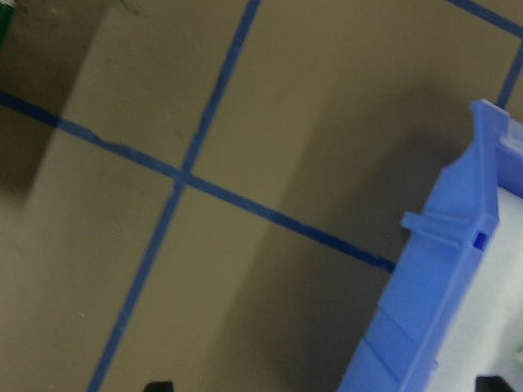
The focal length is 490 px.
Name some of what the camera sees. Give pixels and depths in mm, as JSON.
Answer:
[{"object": "blue bin", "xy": [420, 311], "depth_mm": 347}]

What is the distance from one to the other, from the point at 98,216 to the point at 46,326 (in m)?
0.106

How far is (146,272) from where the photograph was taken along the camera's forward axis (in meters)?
0.434

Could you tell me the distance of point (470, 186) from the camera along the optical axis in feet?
1.142

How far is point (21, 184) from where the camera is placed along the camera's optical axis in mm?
426

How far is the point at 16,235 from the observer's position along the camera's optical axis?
428 millimetres

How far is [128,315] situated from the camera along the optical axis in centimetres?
43.5

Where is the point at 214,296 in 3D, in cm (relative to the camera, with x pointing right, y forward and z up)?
(-4.1, 43.7, -8.9)

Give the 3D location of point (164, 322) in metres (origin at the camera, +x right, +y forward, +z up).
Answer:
(-0.086, 0.437, -0.112)

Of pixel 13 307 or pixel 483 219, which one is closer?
pixel 483 219

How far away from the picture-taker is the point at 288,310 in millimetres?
440

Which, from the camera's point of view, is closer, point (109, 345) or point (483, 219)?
point (483, 219)

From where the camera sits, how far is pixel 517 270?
0.440m

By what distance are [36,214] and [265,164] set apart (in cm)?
19.9

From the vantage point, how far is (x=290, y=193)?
1.428 feet

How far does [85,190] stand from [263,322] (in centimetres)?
19.3

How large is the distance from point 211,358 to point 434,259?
214mm
